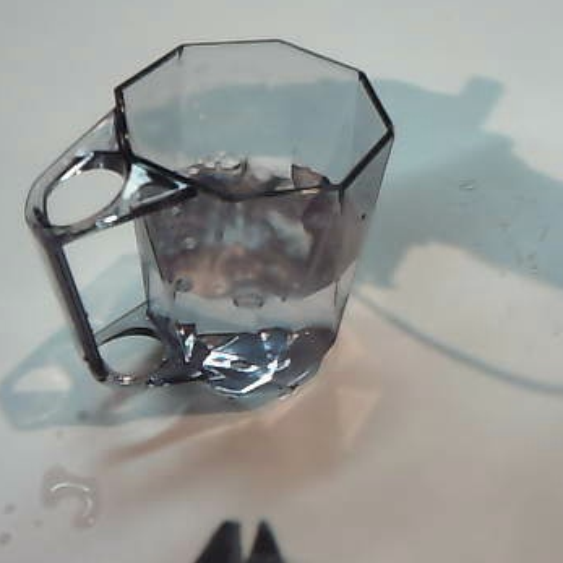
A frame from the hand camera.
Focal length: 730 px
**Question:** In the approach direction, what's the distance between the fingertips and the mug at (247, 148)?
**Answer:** About 7.0 in.

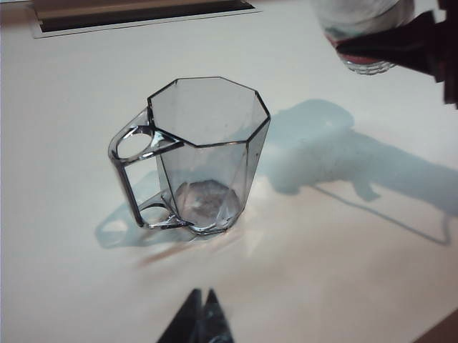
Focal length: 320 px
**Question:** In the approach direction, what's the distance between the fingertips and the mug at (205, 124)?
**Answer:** About 7.0 in.

